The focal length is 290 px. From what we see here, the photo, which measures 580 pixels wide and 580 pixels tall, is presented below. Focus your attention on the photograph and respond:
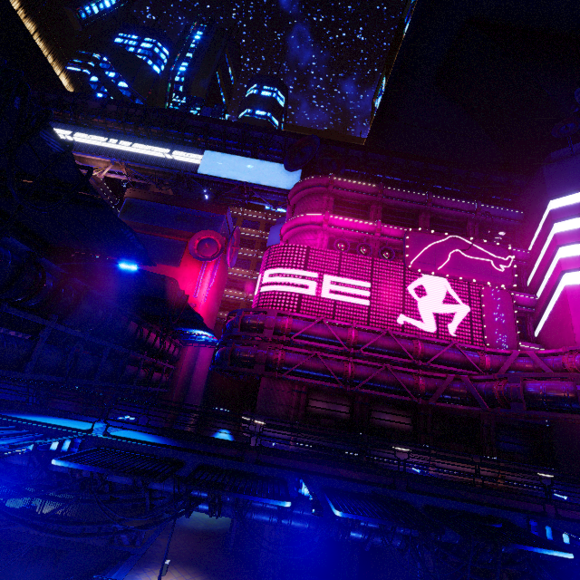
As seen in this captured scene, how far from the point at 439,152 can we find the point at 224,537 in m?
70.6

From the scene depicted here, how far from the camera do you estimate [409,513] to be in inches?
339

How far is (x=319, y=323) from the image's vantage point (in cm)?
2277

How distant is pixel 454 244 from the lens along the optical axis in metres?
26.6

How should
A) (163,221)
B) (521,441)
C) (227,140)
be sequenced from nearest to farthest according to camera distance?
1. (521,441)
2. (163,221)
3. (227,140)

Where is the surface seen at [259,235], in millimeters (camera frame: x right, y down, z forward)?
(-6268, -11320, 59875)

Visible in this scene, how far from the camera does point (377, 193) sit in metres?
29.5

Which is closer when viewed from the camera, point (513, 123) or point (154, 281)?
point (154, 281)

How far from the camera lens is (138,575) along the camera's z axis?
1681 cm

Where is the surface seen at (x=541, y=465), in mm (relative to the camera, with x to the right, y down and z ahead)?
(19214, 13398, 22156)

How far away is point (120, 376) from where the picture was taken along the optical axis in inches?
750

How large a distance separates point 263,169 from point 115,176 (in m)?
20.4

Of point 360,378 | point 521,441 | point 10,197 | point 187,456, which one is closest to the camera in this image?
point 10,197

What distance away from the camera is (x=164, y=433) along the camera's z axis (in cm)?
1311

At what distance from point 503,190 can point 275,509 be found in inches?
1846

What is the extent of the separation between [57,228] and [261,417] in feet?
58.3

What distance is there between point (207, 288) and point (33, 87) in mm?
35279

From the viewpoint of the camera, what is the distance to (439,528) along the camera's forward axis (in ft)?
24.9

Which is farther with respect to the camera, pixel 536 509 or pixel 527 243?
pixel 527 243

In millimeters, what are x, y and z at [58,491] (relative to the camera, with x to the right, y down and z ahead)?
(-8527, 7426, 10680)

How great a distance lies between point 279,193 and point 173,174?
44.4 ft

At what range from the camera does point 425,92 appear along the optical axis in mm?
49875

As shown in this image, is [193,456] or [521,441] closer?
[193,456]
